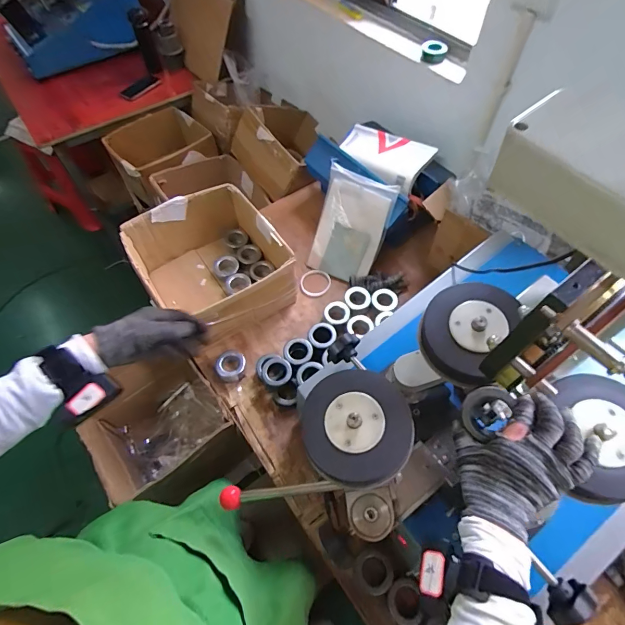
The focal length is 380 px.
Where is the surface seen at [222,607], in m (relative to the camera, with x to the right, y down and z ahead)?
(-0.100, 0.328, 0.422)

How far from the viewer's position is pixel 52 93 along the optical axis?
1447mm

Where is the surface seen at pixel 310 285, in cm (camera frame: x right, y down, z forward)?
(-0.5, -7.5, 105.6)

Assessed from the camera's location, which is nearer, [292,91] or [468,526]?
[468,526]

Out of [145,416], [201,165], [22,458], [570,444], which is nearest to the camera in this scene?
[570,444]

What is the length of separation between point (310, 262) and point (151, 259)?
1.429 feet

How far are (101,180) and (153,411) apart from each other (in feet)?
4.11

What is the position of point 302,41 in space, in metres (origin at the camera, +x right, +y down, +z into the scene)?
(-0.036, -0.968, 1.356)

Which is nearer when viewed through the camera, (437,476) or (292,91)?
(437,476)

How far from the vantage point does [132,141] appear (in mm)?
1388

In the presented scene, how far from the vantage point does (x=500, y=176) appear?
0.635ft

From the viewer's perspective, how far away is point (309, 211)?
4.023 ft

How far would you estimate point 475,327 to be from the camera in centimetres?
48.0

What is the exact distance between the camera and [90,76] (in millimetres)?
1464

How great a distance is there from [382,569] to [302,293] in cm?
64.2

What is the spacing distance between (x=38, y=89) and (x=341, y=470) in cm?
176.1

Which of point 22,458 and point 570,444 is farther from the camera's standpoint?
point 22,458

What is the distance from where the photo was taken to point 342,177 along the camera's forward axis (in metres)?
0.99

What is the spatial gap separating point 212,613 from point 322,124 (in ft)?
5.44

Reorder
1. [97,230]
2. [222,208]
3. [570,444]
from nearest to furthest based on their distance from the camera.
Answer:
[570,444] → [222,208] → [97,230]

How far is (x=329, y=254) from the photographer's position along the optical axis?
1095 millimetres

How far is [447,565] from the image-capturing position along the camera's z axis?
38.0cm

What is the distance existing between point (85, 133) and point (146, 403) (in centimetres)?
97.2
